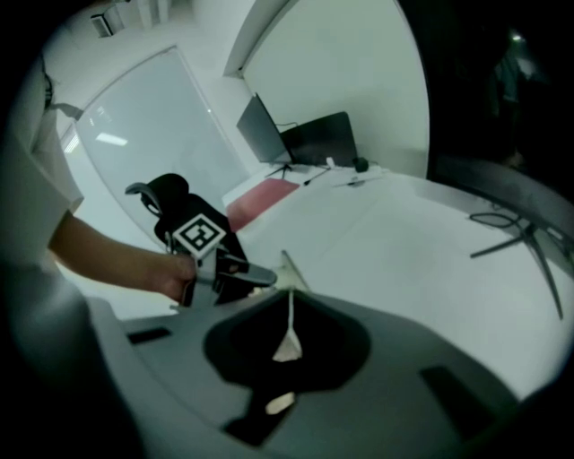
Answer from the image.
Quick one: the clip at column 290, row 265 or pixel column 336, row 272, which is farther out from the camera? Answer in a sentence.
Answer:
Of pixel column 336, row 272 and the clip at column 290, row 265, the one farther from the camera is the clip at column 290, row 265.
